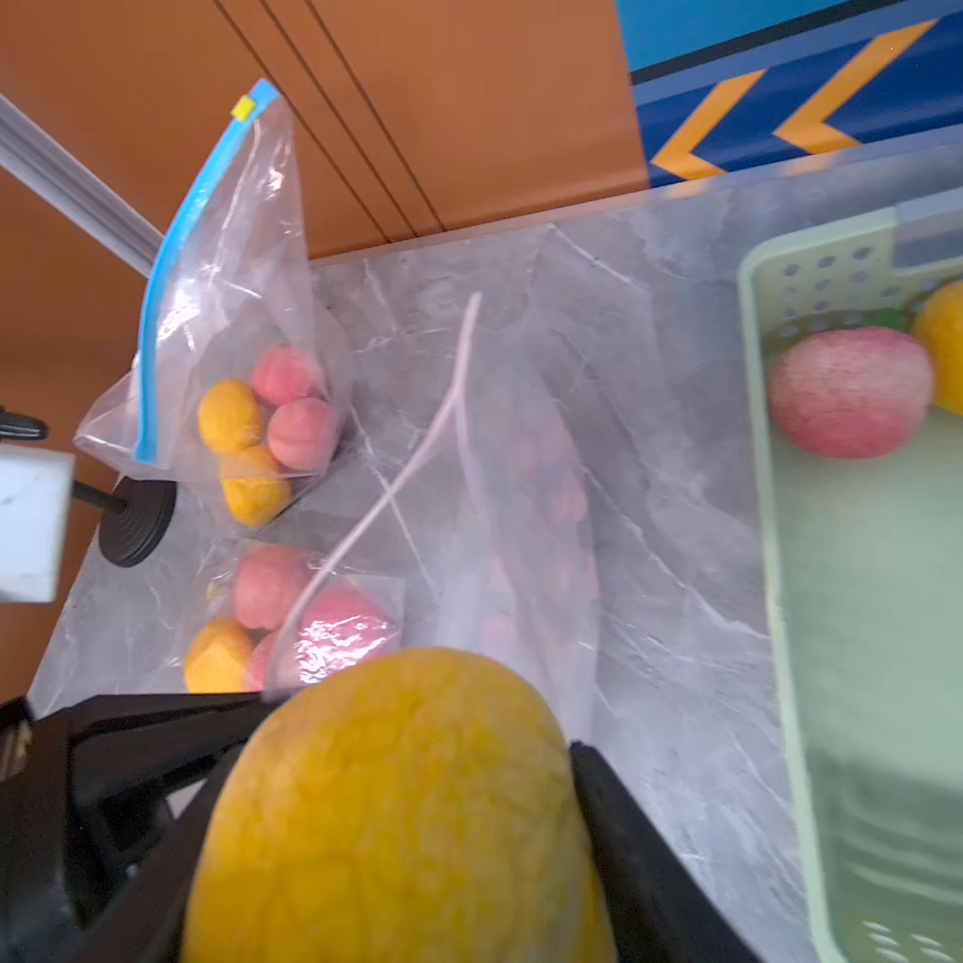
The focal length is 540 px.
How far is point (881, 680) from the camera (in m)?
0.257
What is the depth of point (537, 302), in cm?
44.7
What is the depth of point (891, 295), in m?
0.288
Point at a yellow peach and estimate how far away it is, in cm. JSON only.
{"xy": [396, 818], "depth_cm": 6.6}
